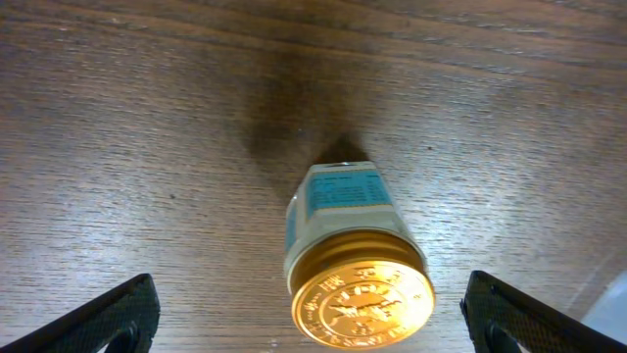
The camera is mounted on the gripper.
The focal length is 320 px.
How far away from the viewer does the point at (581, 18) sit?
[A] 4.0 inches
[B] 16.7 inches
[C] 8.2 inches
[A]
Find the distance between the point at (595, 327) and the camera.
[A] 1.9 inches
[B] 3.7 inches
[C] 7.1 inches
[C]
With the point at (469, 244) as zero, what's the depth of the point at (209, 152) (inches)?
-1.1 inches
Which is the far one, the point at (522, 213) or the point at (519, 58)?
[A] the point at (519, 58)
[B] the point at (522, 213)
[B]
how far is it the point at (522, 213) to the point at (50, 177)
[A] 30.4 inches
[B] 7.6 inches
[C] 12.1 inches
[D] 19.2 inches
[B]
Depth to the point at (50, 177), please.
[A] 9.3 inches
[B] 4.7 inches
[B]
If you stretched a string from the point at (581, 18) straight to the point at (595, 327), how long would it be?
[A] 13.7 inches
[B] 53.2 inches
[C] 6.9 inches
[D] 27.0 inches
[C]
